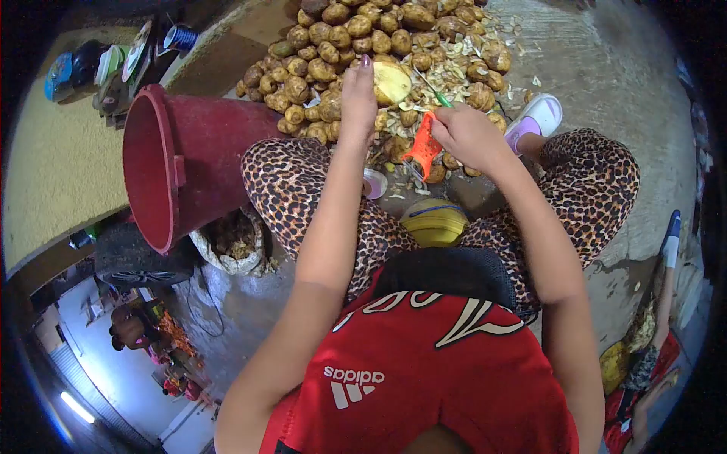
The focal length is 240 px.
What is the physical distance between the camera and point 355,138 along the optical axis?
0.28 metres

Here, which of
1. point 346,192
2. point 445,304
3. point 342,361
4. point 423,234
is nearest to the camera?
point 342,361

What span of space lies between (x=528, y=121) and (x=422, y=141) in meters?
0.42

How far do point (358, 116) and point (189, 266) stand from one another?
4.348ft

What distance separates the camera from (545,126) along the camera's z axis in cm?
45.2

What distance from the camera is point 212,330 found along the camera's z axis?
4.844 feet

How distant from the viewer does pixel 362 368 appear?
176mm

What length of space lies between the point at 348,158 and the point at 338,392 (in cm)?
25.8

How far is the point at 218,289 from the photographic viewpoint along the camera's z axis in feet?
4.10

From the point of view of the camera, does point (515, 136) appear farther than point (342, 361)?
Yes

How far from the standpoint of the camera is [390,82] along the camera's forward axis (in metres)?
0.28

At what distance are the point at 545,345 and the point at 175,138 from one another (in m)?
0.71

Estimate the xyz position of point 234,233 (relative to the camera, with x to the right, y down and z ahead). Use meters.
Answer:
(-0.571, 0.034, 0.935)

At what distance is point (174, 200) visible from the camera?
0.35 metres

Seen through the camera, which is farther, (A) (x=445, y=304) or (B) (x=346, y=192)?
(B) (x=346, y=192)

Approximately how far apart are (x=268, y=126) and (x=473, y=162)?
2.039 feet

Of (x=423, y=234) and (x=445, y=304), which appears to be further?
(x=423, y=234)

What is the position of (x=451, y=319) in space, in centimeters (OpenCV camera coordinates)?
(8.7, 9.3, 20.4)

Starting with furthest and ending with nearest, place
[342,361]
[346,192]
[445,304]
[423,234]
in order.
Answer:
1. [423,234]
2. [346,192]
3. [445,304]
4. [342,361]

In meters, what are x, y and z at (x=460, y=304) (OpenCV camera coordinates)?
(0.100, 0.081, 0.215)

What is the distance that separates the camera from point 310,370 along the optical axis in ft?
0.58

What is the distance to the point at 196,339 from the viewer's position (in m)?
1.69

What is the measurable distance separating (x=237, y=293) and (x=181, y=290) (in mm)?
819
